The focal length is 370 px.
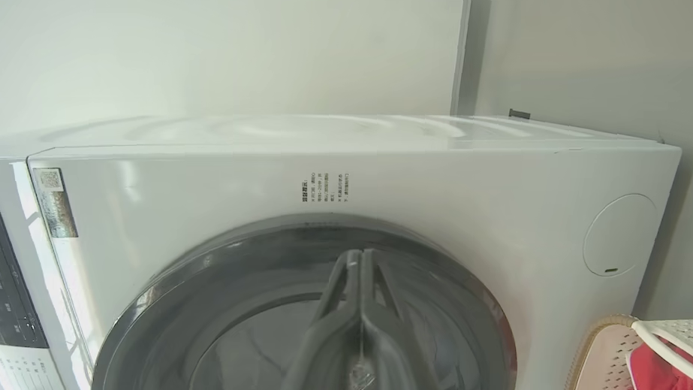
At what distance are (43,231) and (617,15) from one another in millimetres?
814

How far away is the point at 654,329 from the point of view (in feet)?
1.098

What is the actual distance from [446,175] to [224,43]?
27.66 inches

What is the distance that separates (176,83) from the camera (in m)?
0.909

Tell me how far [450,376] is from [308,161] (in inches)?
12.24

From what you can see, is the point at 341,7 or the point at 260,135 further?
the point at 341,7

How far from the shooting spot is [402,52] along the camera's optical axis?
3.124ft

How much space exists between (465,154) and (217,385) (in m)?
0.404

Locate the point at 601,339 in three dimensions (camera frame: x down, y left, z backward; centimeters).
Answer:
(17.6, -31.7, -40.9)

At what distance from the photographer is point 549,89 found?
2.403 ft

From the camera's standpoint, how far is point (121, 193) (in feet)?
1.215

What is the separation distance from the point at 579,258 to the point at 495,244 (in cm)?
12.4

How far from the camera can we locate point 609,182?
42.1cm

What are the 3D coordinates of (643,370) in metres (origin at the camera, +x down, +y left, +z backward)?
(0.205, -0.353, -0.377)

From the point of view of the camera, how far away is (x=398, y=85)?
3.191 ft

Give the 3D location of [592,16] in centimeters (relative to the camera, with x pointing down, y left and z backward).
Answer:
(-29.7, -40.6, -61.6)

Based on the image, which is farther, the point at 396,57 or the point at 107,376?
the point at 396,57

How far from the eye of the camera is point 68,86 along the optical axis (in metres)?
0.882

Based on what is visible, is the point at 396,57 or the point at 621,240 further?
the point at 396,57

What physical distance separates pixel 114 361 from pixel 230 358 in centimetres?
11.9

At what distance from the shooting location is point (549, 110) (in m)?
0.731
